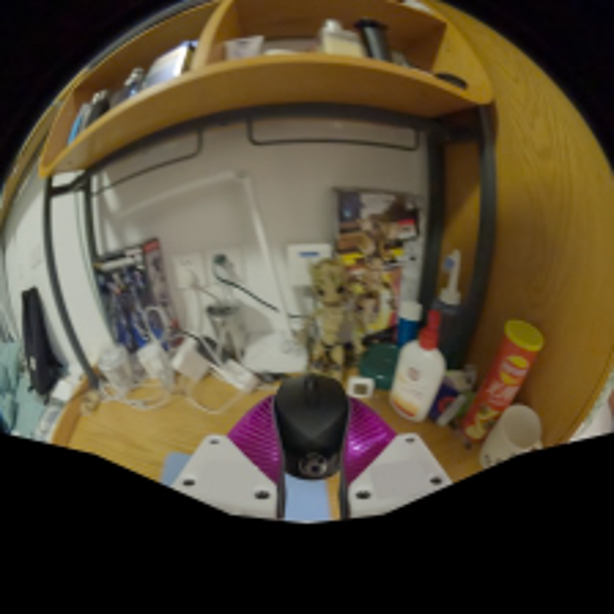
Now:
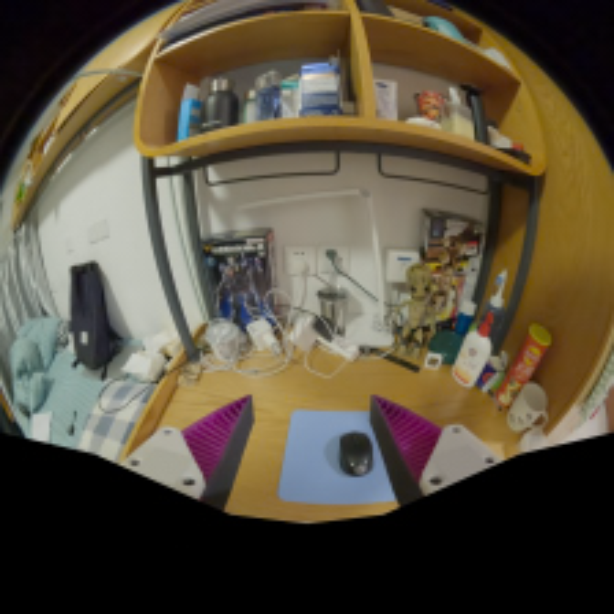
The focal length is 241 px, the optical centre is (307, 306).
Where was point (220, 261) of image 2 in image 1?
[108, 279]
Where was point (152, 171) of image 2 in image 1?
[48, 190]
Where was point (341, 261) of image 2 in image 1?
[233, 267]
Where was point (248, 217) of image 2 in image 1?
[135, 228]
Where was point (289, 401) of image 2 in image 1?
[167, 441]
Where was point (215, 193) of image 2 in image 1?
[109, 206]
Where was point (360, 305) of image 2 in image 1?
[267, 321]
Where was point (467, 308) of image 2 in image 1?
[409, 311]
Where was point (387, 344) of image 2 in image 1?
[298, 368]
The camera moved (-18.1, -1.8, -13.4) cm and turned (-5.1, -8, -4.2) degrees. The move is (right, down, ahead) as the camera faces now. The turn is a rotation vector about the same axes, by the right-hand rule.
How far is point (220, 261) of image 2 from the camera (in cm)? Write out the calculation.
Same point in image 1: (108, 279)
Lens distortion: too large to triangulate
Depth by eye ≈ 62.1 cm
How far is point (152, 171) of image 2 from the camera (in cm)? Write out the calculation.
Same point in image 1: (48, 190)
Lens distortion: too large to triangulate
Depth by eye ≈ 37.1 cm
